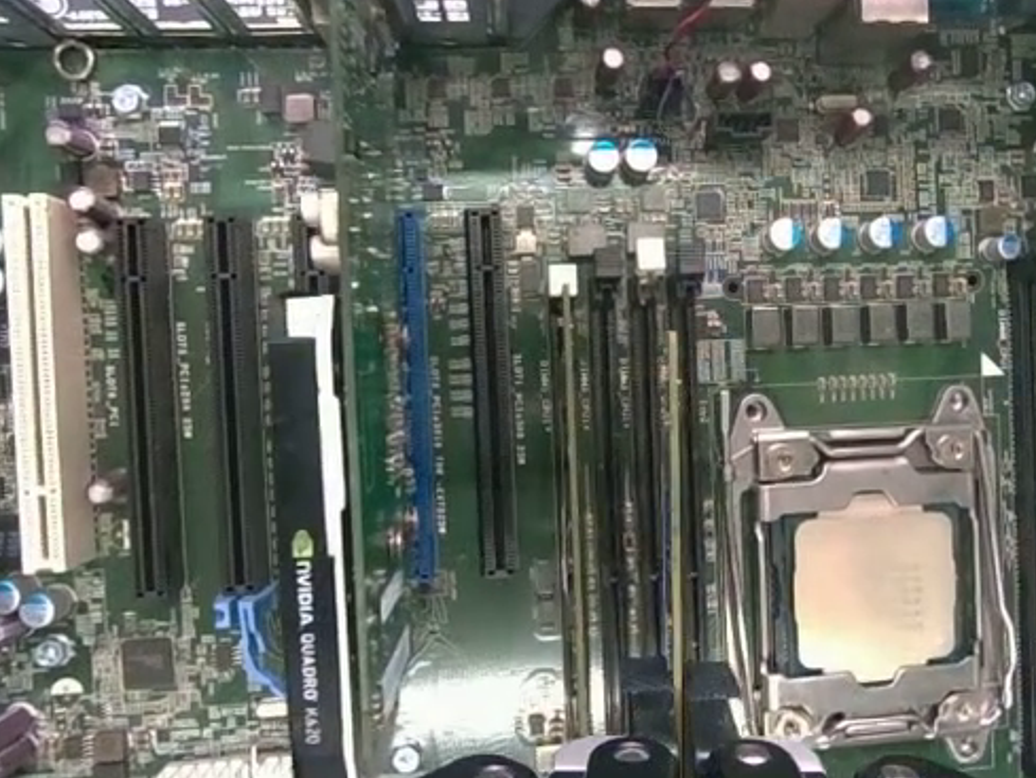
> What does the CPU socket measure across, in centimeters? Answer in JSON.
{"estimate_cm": 7.6}
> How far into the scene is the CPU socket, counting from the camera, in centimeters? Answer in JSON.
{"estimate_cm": 21.7}
